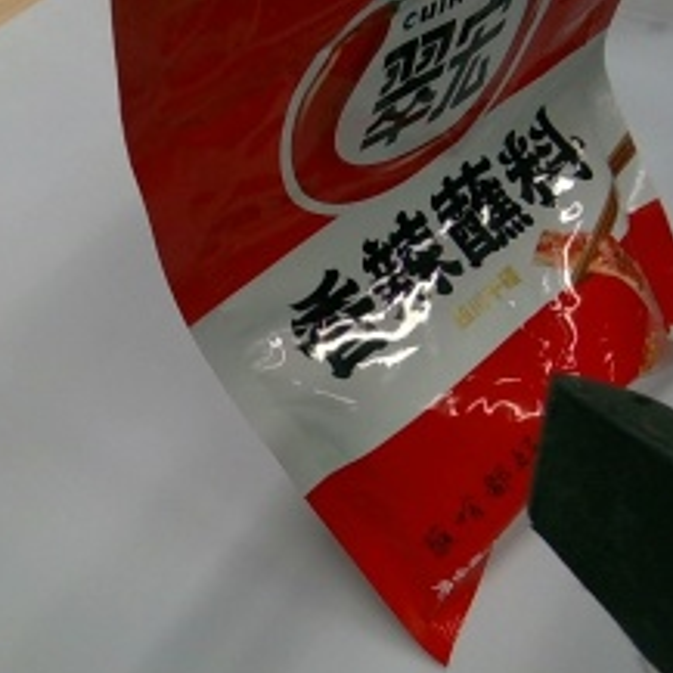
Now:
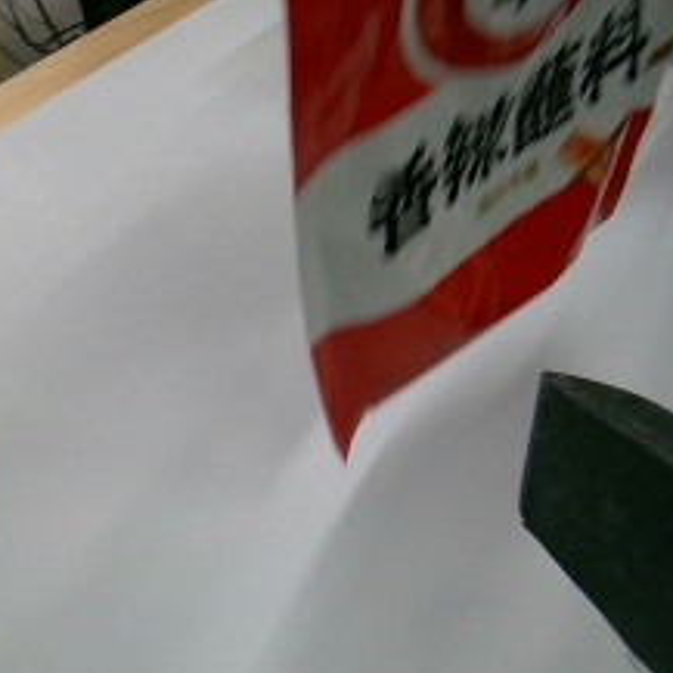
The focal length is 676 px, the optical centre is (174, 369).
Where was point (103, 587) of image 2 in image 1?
[170, 438]
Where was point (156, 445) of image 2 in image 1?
hidden
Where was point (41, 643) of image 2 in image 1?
[109, 490]
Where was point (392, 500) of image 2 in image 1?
hidden
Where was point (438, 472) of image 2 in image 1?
hidden
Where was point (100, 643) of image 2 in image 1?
[169, 490]
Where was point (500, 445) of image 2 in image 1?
hidden
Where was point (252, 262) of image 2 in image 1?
hidden
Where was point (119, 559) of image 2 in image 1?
[185, 411]
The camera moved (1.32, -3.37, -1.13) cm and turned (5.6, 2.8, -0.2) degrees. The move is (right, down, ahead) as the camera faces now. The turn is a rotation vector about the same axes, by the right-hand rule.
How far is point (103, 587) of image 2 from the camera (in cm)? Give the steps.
In image 1: (170, 438)
Lens distortion: small
Corrected for the turn = (170, 438) rotated by (-5.6, -2.8, 0.2) degrees = (136, 506)
Shift in y = 506 − 587 = -81 px
Pixels from centre = 506 − 369 = 137 px
Depth = (focal length × move down − pixels from centre × move ahead) ÷ shift = (676 × (-3.37) − 137 × (-1.13)) ÷ (-81) = (-2278.12 − (-154.81)) ÷ (-81) = -2123.31 ÷ (-81) = 26.2 cm
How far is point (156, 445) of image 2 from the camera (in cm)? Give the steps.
In image 1: hidden, so can't triangulate
Depth by eye ≈ 29.6 cm
